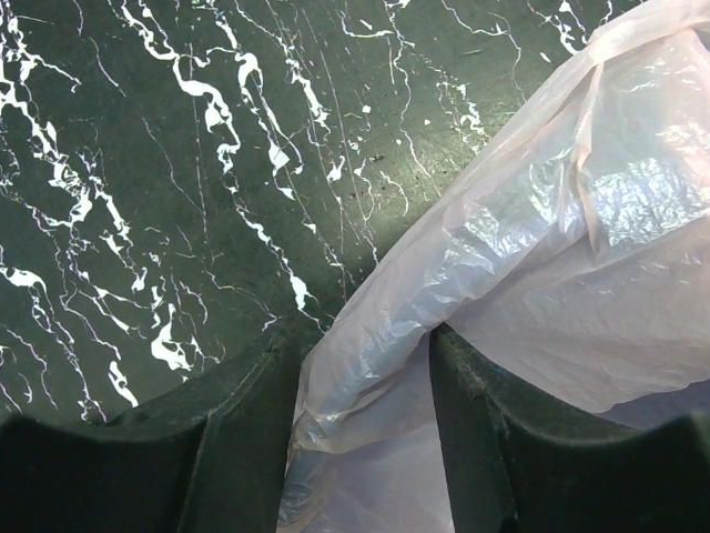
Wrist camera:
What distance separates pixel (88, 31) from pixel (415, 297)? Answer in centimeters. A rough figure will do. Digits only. 41
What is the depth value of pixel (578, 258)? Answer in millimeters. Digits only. 110
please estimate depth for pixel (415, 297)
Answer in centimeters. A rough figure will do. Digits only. 11
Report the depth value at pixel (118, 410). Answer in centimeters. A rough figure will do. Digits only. 42
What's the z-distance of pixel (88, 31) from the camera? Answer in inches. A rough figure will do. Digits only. 16
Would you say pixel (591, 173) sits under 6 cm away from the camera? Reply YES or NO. NO.
